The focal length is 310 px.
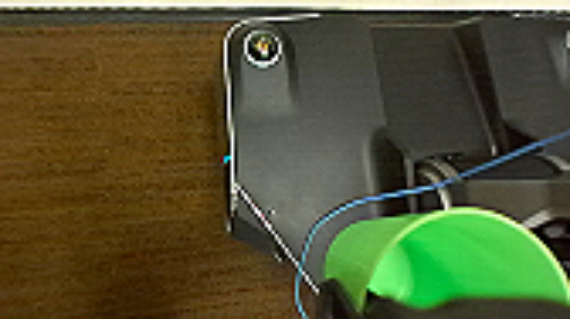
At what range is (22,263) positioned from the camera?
61.6cm

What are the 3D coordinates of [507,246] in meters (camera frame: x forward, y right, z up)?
(0.140, 0.101, -0.039)

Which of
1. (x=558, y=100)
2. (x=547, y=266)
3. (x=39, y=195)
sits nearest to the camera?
(x=547, y=266)

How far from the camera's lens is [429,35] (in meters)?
0.538

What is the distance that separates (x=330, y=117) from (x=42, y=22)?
0.682 meters

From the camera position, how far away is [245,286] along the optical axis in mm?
683

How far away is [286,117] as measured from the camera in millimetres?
437

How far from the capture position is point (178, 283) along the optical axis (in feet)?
2.190

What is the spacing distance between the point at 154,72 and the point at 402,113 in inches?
21.14

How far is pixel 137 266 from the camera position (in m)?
0.658

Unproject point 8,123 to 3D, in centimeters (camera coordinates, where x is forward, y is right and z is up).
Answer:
(61.4, -55.2, 7.2)

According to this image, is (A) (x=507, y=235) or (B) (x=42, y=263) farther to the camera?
(B) (x=42, y=263)

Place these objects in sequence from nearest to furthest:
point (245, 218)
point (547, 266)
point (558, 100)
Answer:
point (547, 266)
point (245, 218)
point (558, 100)

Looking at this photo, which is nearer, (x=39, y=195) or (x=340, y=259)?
(x=340, y=259)

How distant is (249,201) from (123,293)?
445 mm

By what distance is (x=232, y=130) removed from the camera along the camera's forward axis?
424 millimetres

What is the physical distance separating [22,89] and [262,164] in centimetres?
57.2

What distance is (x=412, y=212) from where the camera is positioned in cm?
39.1

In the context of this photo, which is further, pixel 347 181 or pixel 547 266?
pixel 347 181

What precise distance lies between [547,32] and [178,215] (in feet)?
2.554

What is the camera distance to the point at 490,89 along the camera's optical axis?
1.628ft

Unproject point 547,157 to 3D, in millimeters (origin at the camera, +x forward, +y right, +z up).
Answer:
(409, 350, 2)

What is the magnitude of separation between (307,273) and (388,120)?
10.52 inches
